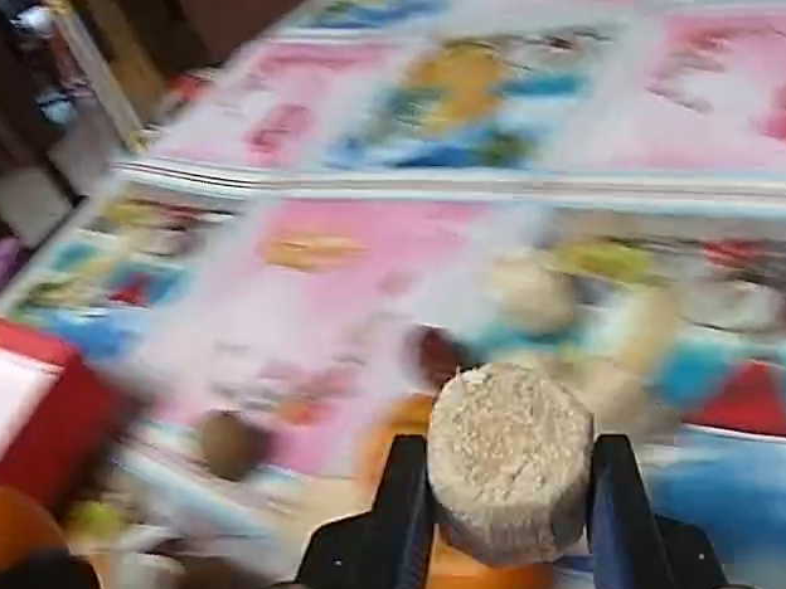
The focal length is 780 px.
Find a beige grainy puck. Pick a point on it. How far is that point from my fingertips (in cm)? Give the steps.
Where the fingertips would meet: at (510, 480), depth ≈ 12.9 cm
Beige grainy puck: at (509, 438), depth ≈ 10.9 cm
Forward = object depth - fingertip depth = 10.9 - 12.9 = -2.0 cm
Right of the fingertips ≈ 0.0 cm
Down from the fingertips ≈ -1.2 cm
Straight-line distance = sqrt(forward^2 + right^2 + down^2) = sqrt((-2.0)^2 + 0.0^2 + (-1.2)^2) = 2.3 cm
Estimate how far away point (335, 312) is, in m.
0.286
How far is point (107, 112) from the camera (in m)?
2.092
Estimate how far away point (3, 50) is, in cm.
310.2
